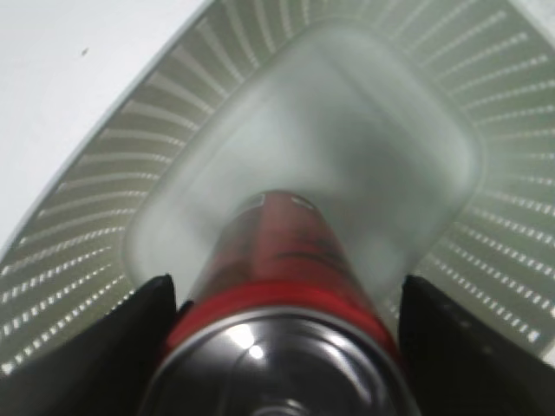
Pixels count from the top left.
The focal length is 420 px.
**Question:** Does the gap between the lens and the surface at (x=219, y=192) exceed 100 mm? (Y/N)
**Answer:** Y

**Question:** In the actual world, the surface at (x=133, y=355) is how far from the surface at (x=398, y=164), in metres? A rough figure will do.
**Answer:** 0.17 m

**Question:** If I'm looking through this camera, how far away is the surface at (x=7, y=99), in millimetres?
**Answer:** 206 mm

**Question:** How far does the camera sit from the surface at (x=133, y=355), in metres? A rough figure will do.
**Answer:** 0.09 m

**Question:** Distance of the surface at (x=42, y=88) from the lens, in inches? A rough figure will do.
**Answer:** 8 in

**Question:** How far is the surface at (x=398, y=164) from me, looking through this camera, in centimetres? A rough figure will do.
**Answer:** 22 cm

